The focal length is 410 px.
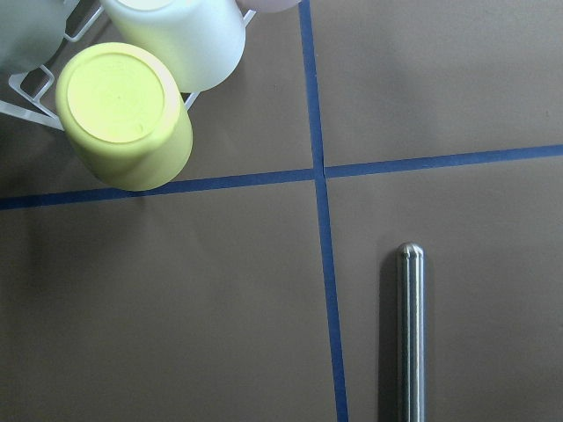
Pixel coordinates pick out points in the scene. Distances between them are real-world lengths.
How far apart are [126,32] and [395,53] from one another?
9.22 inches

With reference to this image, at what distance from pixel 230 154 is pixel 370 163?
0.401ft

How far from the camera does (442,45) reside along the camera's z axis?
1.163 ft

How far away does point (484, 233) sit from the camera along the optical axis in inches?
14.25

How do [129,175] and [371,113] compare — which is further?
[371,113]

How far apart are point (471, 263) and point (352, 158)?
141 mm

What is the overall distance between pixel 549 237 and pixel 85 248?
408 millimetres

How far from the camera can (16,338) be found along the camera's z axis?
35.5 cm

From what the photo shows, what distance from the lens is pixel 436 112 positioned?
35.7cm

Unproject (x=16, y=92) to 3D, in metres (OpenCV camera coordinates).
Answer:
(-0.224, -0.102, 0.343)

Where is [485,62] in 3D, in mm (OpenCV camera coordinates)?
(177, -132, 356)

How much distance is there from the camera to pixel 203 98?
0.351 meters

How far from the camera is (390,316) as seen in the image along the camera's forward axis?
362 millimetres

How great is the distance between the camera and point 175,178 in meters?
0.353

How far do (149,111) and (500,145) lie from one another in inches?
11.95

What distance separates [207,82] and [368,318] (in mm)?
239

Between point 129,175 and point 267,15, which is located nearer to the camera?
point 129,175

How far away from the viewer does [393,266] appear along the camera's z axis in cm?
36.1

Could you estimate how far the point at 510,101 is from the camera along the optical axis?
1.175 feet

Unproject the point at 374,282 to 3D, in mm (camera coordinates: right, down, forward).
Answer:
(81, 61, 361)

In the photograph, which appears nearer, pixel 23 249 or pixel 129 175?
pixel 129 175
